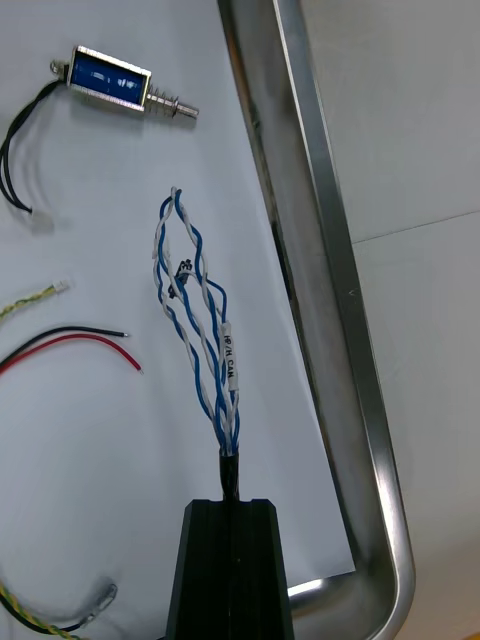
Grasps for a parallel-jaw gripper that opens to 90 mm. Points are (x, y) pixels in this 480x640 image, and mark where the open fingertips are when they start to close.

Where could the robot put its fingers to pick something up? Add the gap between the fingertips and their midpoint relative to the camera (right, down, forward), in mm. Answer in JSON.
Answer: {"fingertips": [[120, 143], [137, 50]], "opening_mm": 39, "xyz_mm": [-43, -94, 164]}

